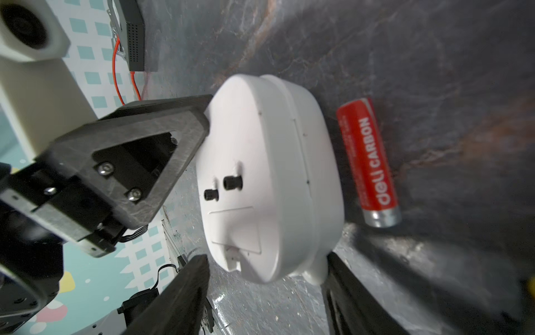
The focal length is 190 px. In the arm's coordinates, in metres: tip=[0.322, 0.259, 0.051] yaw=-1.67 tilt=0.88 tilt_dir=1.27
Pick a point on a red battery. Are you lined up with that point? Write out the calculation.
Red battery: pixel (363, 141)
Spot straight below the gripper: (264, 269)
Offset right in the picture: about 0.026 m
Offset up in the picture: about 0.062 m
Picture right, in the arm's axes = (cos(yaw), sin(yaw)) = (cos(-1.67), sin(-1.67)) = (-0.099, -0.995)
Picture up, in the arm's axes = (-sin(yaw), cos(yaw)) = (0.995, -0.099)
Move = offset right * picture right + offset up * picture up = 0.026 * (-0.099, -0.995) + 0.062 * (0.995, -0.099) = (0.059, -0.032) m
Target = tip + move = (0.322, 0.259) + (0.059, -0.032) = (0.381, 0.227) m
Length of the move = sqrt(0.059^2 + (-0.032)^2) = 0.067 m
Lined up (within 0.02 m)? 0.067 >= 0.02, so no
